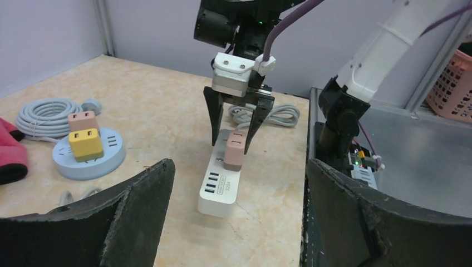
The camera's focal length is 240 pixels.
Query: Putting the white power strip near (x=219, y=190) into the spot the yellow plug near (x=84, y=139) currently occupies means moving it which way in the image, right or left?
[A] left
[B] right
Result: [A]
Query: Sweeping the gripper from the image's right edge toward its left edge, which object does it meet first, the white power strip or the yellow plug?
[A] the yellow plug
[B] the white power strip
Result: [B]
